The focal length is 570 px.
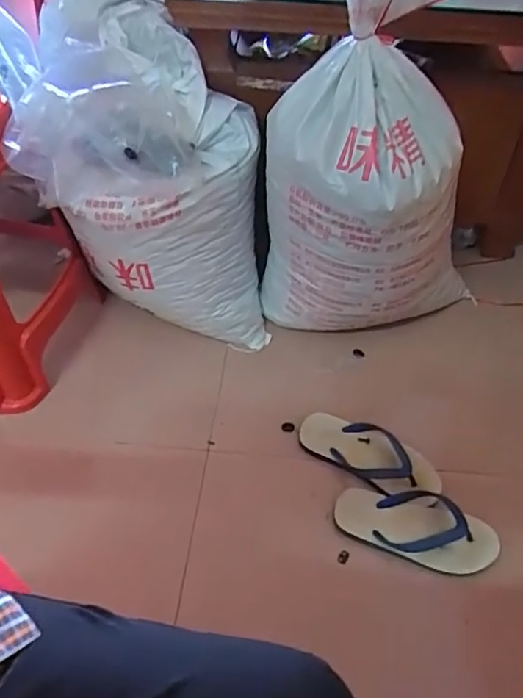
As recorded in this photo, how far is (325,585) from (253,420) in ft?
0.929

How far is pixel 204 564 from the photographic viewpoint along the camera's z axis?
850 mm

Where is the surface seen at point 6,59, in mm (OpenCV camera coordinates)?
(-472, -535, 1041)

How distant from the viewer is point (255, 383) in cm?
102.4

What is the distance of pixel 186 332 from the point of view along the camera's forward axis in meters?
1.078

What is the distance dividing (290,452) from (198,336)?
0.291m

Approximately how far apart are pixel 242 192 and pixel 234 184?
3.1 centimetres

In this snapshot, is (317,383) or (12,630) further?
(317,383)

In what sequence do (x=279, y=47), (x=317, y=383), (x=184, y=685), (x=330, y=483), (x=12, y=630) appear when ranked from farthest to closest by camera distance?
(x=279, y=47), (x=317, y=383), (x=330, y=483), (x=184, y=685), (x=12, y=630)

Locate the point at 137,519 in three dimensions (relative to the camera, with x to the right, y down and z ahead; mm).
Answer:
(-187, 257, 893)

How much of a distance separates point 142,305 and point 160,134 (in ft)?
1.067

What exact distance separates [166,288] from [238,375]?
0.657 ft

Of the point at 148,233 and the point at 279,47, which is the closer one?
the point at 148,233

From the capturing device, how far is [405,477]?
871 millimetres

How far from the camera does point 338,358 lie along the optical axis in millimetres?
1041

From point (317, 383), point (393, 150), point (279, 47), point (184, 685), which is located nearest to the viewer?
point (184, 685)

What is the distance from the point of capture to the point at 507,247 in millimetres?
1206

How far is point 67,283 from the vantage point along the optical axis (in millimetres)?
1055

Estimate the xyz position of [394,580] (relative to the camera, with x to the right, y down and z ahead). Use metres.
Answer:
(0.187, 0.325, 0.815)

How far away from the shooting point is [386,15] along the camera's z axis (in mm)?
729

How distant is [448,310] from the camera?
1129mm

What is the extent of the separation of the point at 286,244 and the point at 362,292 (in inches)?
6.04
